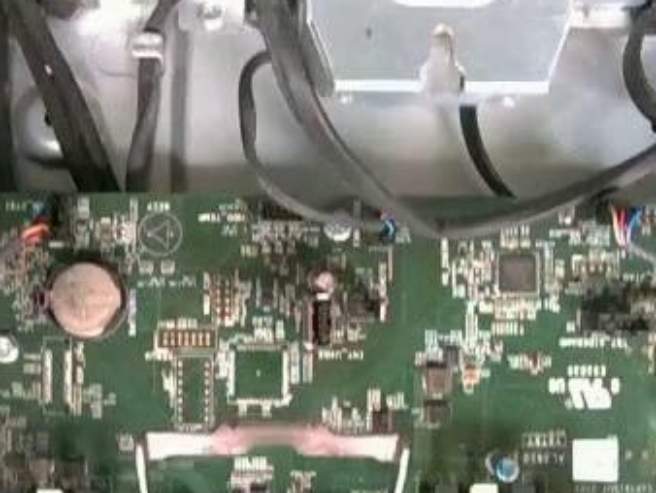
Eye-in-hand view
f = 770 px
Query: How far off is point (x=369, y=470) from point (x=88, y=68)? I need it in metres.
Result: roughly 0.146 m
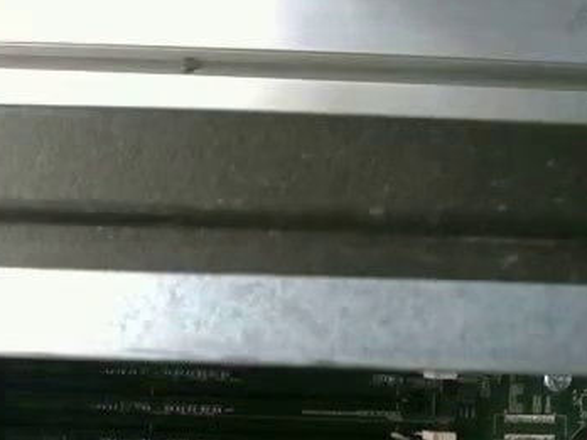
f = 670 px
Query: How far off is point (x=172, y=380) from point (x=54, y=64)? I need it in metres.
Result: roughly 0.116 m
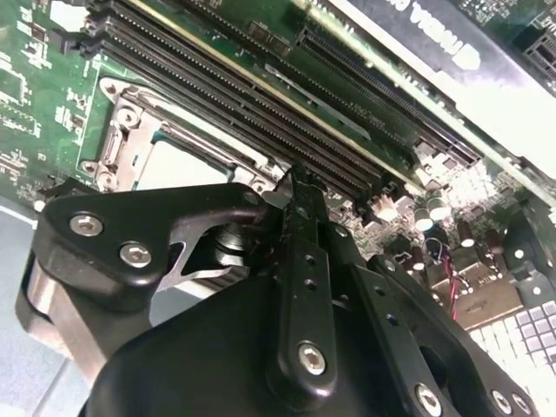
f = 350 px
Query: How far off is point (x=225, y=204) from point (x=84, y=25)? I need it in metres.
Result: roughly 0.086 m
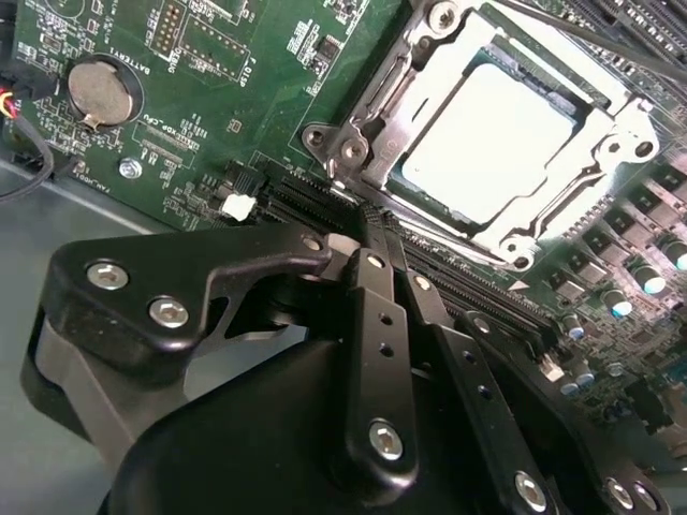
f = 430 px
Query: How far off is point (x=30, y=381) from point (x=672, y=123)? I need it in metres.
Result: roughly 0.186 m
